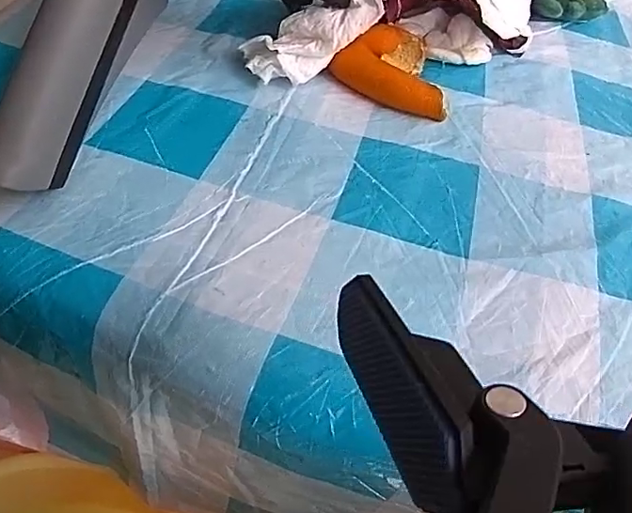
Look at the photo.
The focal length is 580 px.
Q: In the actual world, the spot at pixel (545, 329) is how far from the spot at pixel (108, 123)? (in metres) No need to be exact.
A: 0.20 metres
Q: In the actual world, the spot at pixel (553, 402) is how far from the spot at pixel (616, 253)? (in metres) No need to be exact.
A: 0.08 metres
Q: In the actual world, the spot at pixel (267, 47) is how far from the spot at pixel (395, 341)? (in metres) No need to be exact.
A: 0.20 metres
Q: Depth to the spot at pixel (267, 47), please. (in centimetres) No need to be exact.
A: 26 centimetres
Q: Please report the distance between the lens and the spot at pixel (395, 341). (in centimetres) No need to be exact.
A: 10 centimetres
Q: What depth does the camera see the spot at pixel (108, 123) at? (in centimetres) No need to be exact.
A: 24 centimetres
